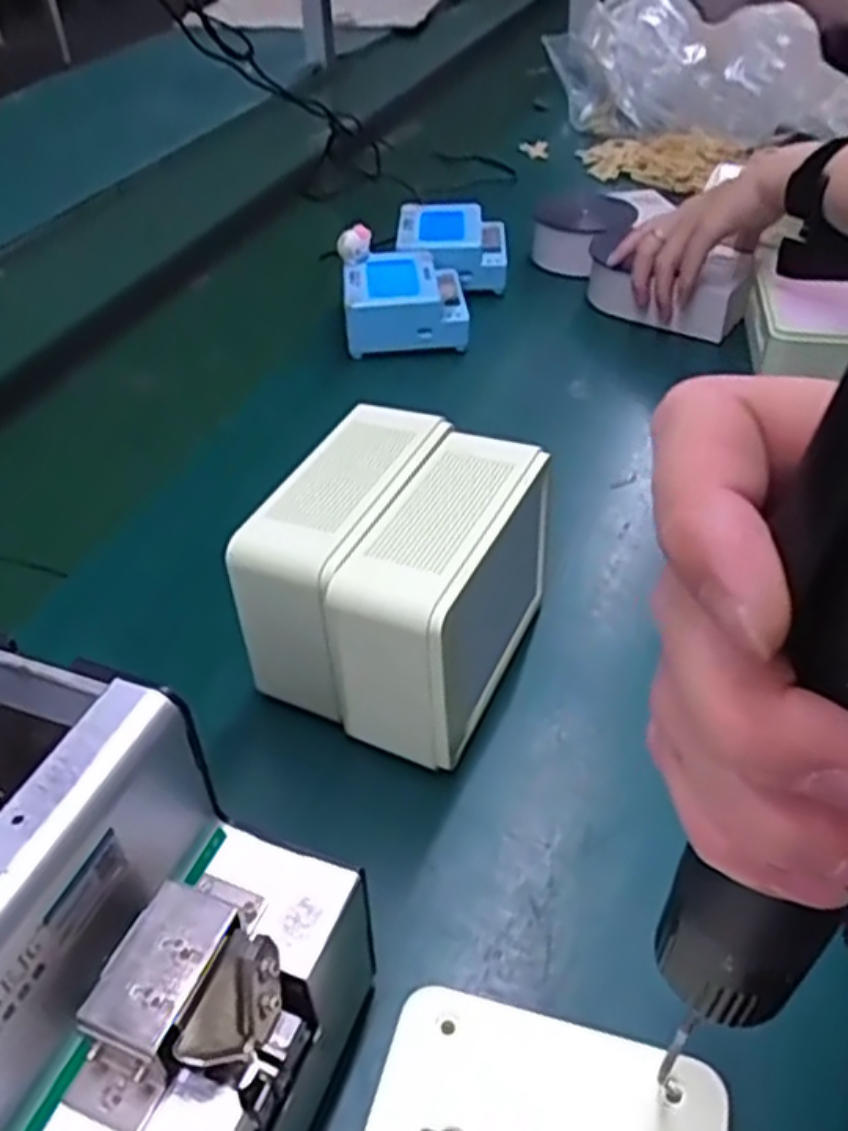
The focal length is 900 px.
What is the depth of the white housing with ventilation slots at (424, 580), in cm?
44.1
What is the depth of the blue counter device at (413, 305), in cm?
75.8
